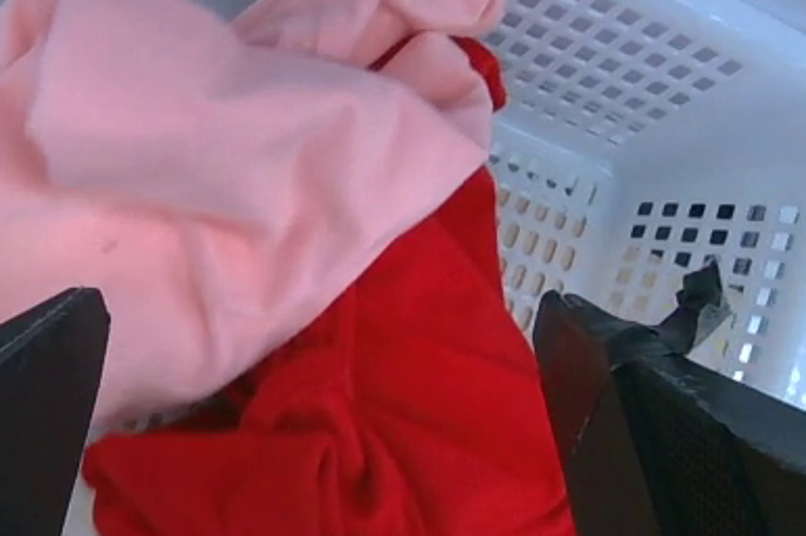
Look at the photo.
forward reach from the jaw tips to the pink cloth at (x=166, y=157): 0.07 meters
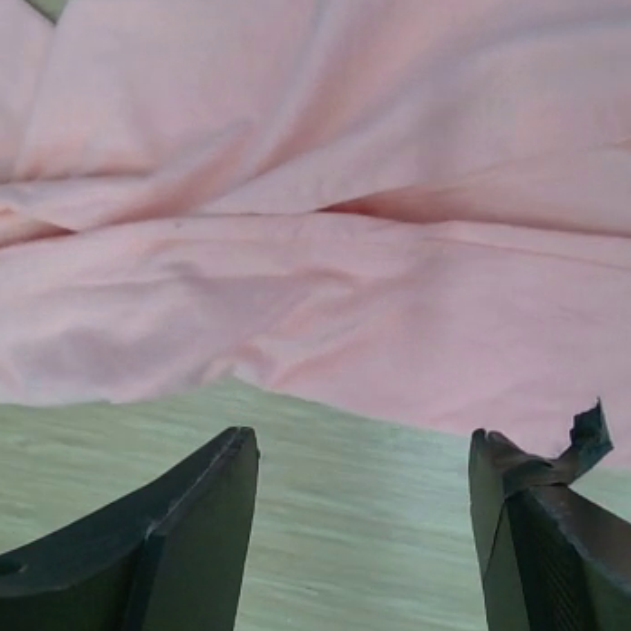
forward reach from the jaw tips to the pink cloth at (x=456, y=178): 0.17 meters
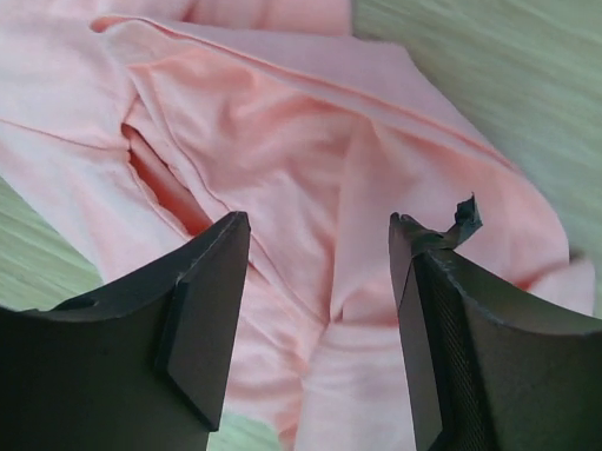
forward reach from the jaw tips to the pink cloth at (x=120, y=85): 0.09 meters
